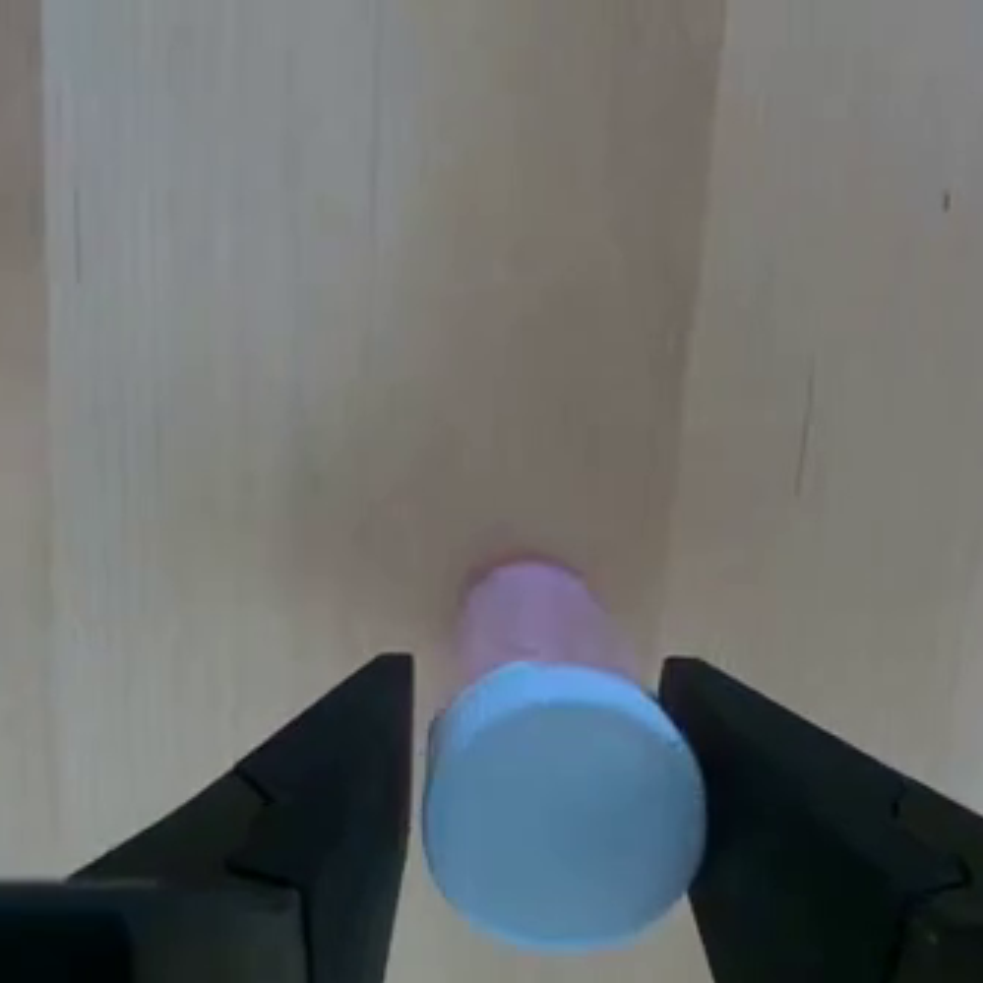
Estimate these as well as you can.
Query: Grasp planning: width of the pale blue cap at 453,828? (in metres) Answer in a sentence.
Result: The breadth of the pale blue cap at 453,828 is about 0.024 m.
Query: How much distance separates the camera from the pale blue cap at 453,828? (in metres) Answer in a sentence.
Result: The distance between the lens and the pale blue cap at 453,828 is 0.082 m.
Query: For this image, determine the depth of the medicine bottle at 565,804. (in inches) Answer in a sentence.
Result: The camera sees the medicine bottle at 565,804 at a depth of 3.2 in.
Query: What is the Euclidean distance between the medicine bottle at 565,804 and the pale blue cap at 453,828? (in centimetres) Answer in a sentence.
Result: The pale blue cap at 453,828 lies at a distance from the medicine bottle at 565,804 of about 1.0 cm.
